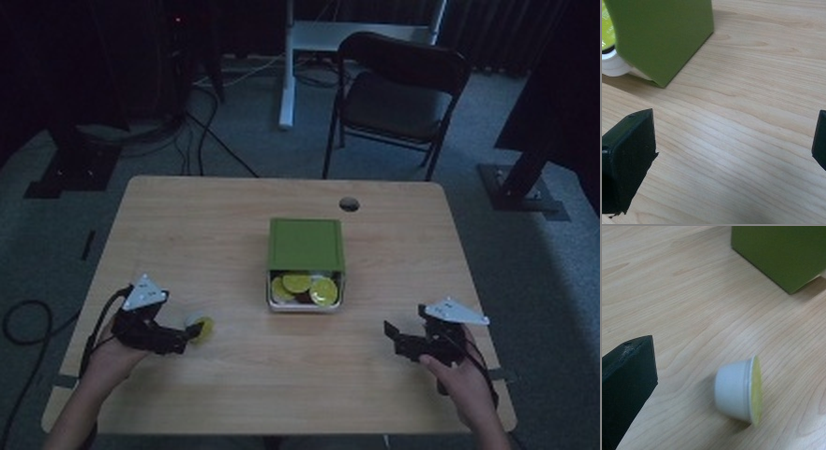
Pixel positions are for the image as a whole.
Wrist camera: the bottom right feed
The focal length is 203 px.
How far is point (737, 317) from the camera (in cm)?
22.5
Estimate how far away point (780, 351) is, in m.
0.20
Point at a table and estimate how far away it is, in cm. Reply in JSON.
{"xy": [628, 282], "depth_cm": 24.4}
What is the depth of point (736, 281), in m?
0.26
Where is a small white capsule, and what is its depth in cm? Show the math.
Location: (740, 390)
Opposite edges: (738, 361), (738, 418)
Size in pixels = 418 - 361 = 57 px
Actual size ≈ 4.0 cm
Distance from the camera = focal length * actual size / size in pixels = 203 * 4.0 / 57 = 14.2 cm
